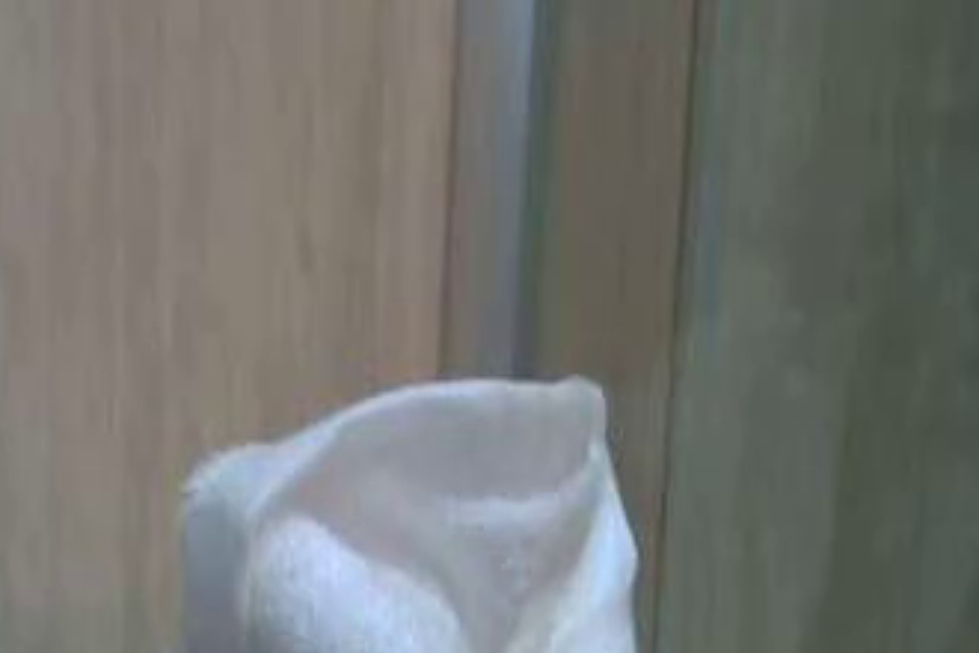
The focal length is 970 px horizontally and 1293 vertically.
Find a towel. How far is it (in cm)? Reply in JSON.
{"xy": [419, 627], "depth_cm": 19.6}
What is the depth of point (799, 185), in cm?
47.5
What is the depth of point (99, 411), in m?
0.296
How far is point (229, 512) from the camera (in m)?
0.198
